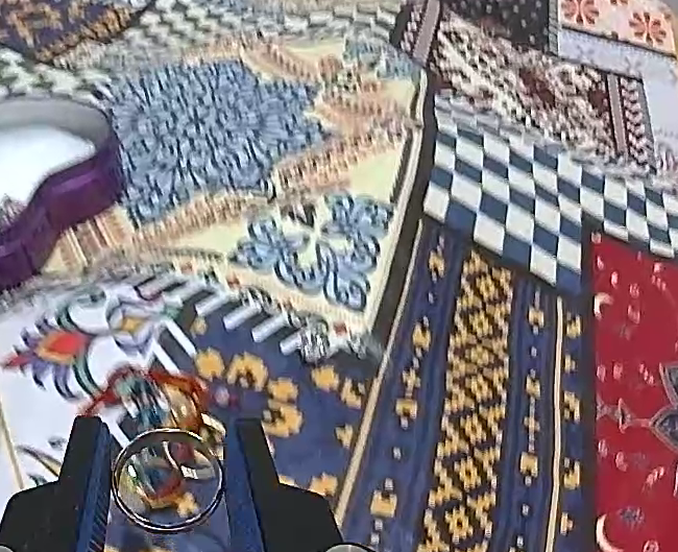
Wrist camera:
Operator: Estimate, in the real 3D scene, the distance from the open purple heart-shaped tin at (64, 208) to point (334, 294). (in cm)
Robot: 13 cm
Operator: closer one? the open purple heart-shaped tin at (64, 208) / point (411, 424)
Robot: point (411, 424)
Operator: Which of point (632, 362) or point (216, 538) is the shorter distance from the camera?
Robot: point (216, 538)
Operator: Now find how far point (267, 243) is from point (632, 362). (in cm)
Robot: 16 cm
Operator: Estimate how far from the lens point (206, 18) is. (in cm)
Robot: 48 cm
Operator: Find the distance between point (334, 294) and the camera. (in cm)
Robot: 23 cm
